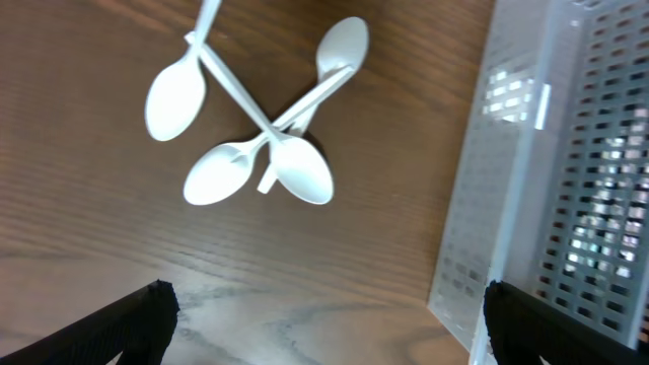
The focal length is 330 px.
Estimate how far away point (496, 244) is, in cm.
21.9
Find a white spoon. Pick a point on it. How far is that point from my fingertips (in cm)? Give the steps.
Where the fingertips would meet: pixel (322, 299), depth ≈ 9.5 cm
White spoon: pixel (176, 91), depth ≈ 24.4 cm
Ahead = object depth − fingertip depth = 24.4 − 9.5 = 14.9 cm
Right of the fingertips ≈ -11.0 cm
Down from the fingertips ≈ -10.2 cm
Straight-line distance = √(ahead² + right² + down²) = √(14.9² + (-11.0)² + (-10.2)²) = 21.1 cm
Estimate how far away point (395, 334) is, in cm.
30.3
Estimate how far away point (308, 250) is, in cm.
28.2
